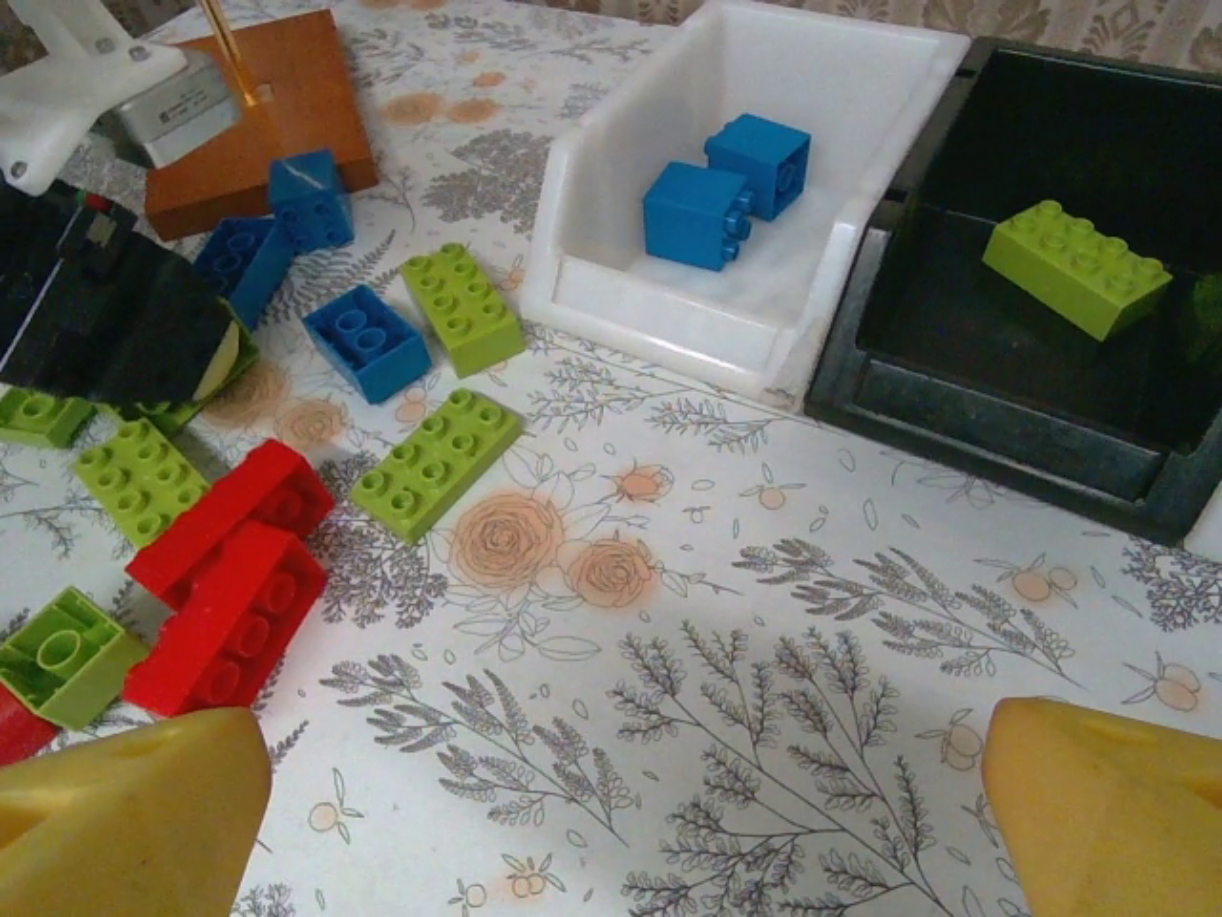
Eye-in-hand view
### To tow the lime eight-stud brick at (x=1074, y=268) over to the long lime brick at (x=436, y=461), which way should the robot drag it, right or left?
Left

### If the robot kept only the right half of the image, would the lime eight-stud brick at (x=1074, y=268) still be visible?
Yes

